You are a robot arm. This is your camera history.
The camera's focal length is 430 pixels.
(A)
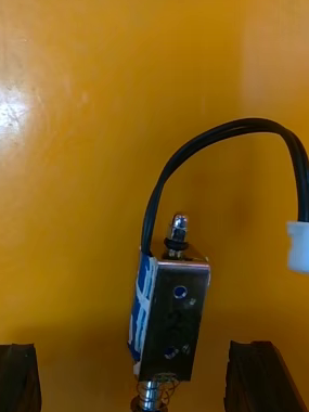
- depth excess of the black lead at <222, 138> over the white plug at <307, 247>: 0.04 m.
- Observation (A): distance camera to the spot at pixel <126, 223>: 0.11 m.
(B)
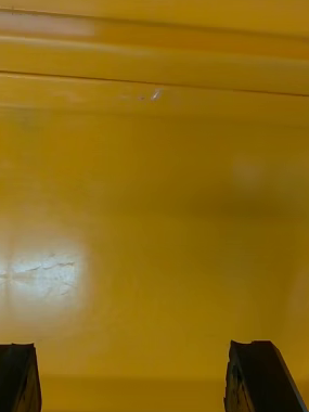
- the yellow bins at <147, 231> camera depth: 0.29 m.
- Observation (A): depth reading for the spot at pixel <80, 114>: 0.11 m.
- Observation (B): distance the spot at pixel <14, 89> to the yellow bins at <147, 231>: 0.14 m.
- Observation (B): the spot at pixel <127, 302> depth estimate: 0.31 m.
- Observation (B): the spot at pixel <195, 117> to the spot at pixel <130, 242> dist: 0.13 m.
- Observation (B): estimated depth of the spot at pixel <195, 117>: 0.19 m.
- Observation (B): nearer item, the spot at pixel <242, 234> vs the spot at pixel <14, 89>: The spot at pixel <14, 89>.
